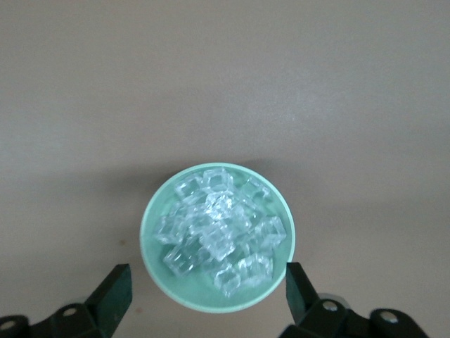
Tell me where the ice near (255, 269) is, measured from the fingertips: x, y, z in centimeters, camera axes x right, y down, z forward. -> (3.8, 3.3, 9.0)
